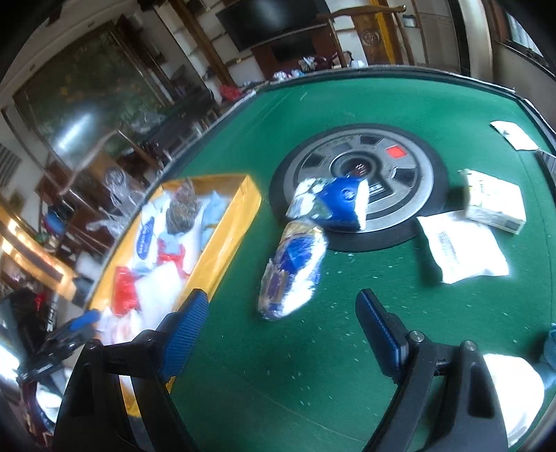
Q1. which direction does the grey disc have to move sideways to be centered in the pic? Return JSON.
A1. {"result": "left"}

Q2. In this photo, which way must the tray at (x=226, y=239) travel vertically to reach the grey disc: up or down? Return JSON.
A2. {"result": "up"}

Q3. Answer right or left: where is the white sachet relative to the tray at (x=226, y=239) in the photo? Return JSON.
A3. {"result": "right"}

